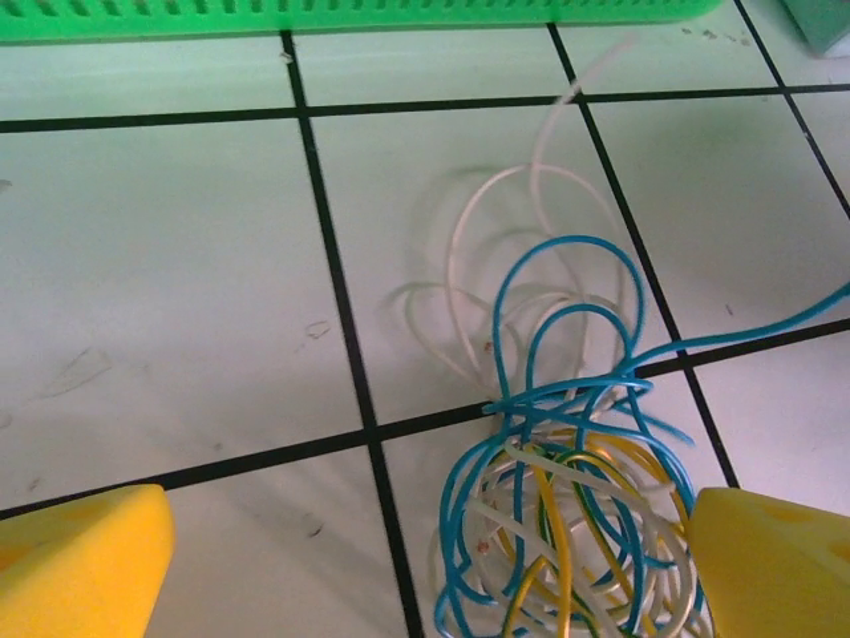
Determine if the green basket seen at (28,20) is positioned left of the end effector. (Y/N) Y
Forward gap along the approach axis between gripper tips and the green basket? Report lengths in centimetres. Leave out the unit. 8.5
